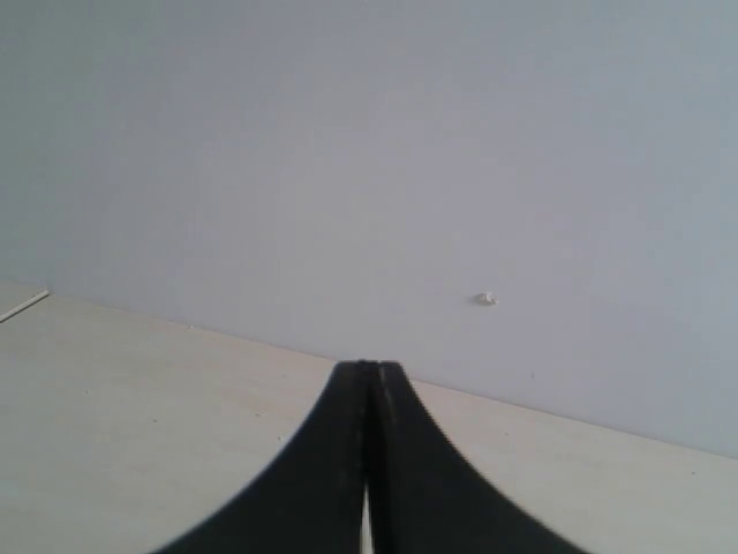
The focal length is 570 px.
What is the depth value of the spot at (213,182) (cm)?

Approximately 63.7 cm

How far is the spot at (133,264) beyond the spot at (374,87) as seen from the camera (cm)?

Approximately 10.0 cm

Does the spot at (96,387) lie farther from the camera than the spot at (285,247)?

No

